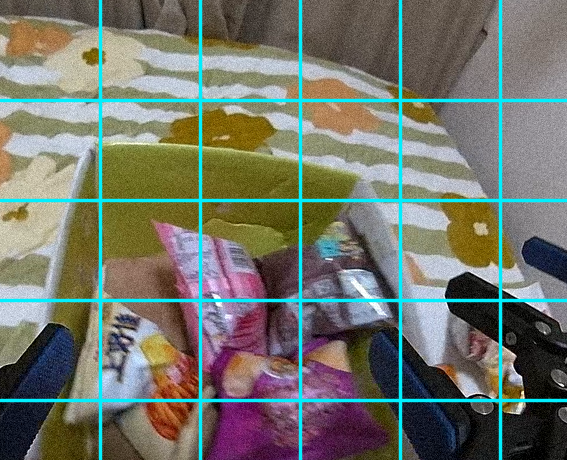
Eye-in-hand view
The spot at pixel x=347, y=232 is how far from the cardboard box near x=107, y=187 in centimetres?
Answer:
20.8
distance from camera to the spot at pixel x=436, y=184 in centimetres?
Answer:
94.5
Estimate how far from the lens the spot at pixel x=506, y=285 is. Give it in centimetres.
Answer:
78.9
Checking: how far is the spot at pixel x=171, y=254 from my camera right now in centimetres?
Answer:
25.8
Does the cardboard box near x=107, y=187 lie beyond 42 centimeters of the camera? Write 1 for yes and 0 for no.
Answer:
0
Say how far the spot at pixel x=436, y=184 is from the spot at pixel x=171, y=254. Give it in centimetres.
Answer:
87.4
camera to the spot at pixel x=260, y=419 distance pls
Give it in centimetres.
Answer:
22.0
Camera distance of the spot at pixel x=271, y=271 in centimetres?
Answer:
31.1
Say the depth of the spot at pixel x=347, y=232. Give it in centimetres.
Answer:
31.5
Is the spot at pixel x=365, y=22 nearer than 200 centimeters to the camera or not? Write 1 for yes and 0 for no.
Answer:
1
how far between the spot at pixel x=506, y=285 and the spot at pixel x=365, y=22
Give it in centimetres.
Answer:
104.5
